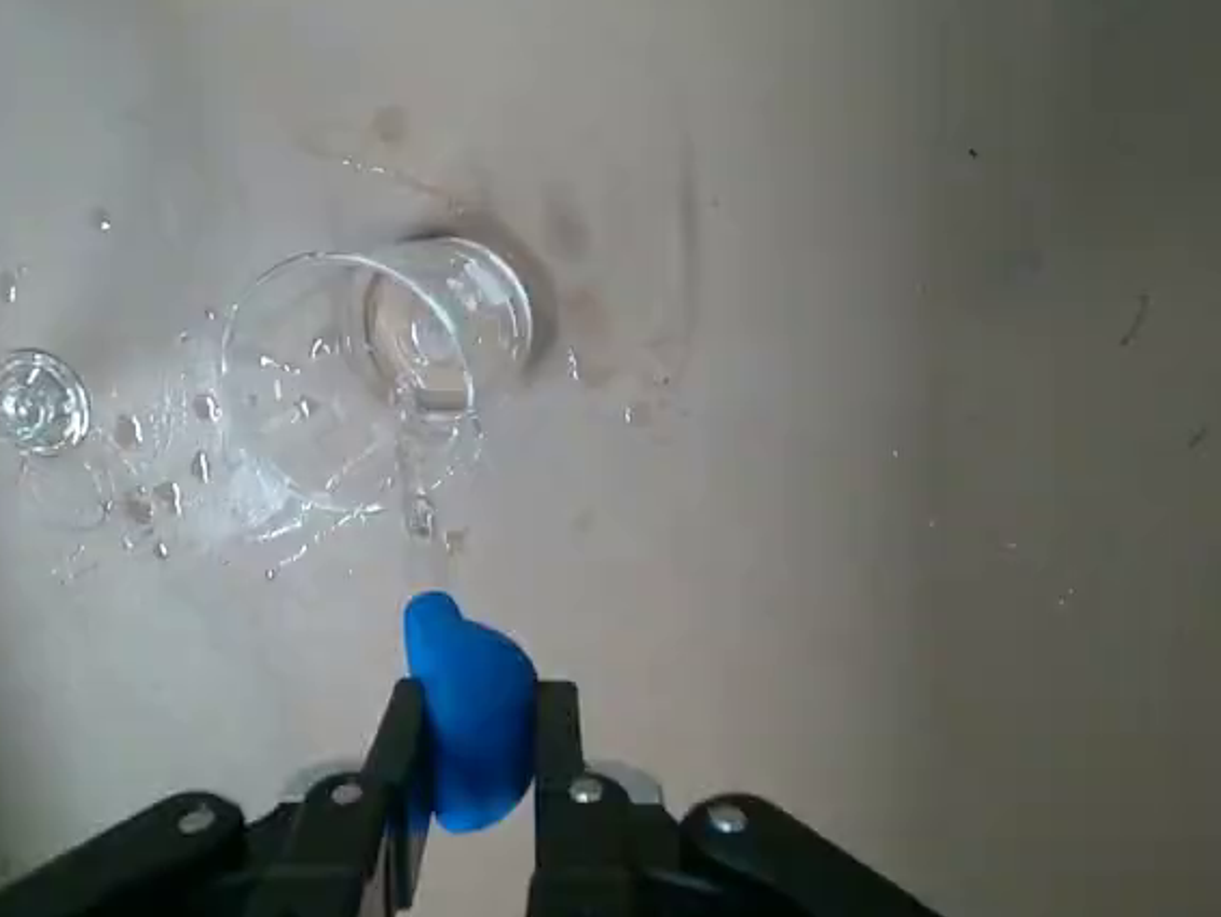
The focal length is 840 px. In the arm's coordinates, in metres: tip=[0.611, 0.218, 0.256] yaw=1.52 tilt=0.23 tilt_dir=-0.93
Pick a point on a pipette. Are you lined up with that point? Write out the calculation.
Pipette: pixel (473, 726)
Where the gripper would land: (489, 719)
Error right in the image ~ 0.002 m
Error up in the image ~ 0.010 m
Image right, in the arm's axes = (cos(yaw), sin(yaw)) = (cos(1.52), sin(1.52)) = (0.051, 0.999)
Image up, in the arm's axes = (-sin(yaw), cos(yaw)) = (-0.999, 0.051)
Move = error right * image right + error up * image up = 0.002 * (0.051, 0.999) + 0.010 * (-0.999, 0.051) = (-0.010, 0.003) m
Target = tip + move = (0.611, 0.218) + (-0.010, 0.003) = (0.601, 0.221) m
Length of the move = sqrt((-0.010)**2 + 0.003**2) = 0.010 m
Lined up (within 0.02 m)? 0.010 < 0.02, so yes
